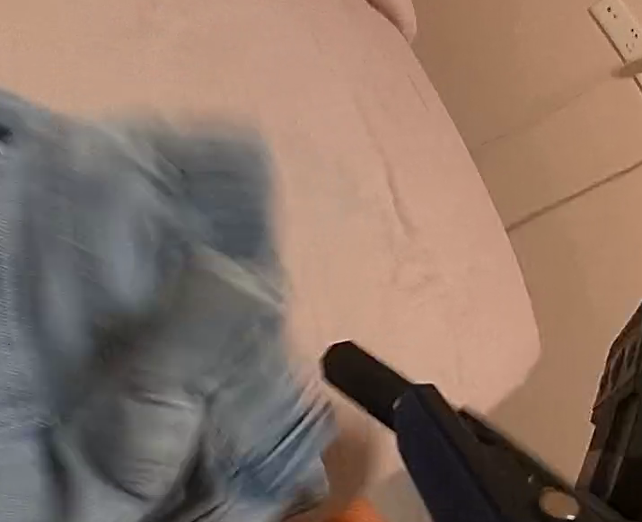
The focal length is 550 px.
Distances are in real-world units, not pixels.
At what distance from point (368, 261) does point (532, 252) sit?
0.89m

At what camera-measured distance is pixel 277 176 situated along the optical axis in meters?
0.39

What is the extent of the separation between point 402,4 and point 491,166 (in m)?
0.47

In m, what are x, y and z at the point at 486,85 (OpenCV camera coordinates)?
(0.424, -0.420, 1.290)

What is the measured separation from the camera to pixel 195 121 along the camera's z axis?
0.34 meters

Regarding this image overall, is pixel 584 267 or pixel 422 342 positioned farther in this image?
pixel 584 267

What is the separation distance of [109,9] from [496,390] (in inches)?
20.63

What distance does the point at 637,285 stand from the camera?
43.04 inches

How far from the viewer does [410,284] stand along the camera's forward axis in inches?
19.72

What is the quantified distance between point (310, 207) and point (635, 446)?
30.2 centimetres

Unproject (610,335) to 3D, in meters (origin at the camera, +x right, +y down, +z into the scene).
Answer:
(0.655, 0.166, 1.113)

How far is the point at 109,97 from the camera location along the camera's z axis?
282mm

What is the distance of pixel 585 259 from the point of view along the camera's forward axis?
3.792 feet

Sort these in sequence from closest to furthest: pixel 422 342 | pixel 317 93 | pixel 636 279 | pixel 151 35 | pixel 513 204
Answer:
pixel 151 35
pixel 422 342
pixel 317 93
pixel 636 279
pixel 513 204

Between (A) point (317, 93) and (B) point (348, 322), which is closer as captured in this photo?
(B) point (348, 322)

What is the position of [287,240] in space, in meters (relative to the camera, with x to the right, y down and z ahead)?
(-0.022, -0.014, 0.364)

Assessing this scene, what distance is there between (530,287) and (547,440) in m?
0.35

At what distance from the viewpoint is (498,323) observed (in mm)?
691

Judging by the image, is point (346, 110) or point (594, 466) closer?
point (594, 466)

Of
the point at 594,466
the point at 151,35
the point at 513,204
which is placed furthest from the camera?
the point at 513,204

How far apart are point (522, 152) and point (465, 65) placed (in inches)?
10.64

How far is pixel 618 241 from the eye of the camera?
3.685ft

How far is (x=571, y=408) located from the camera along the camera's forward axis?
1.15 m
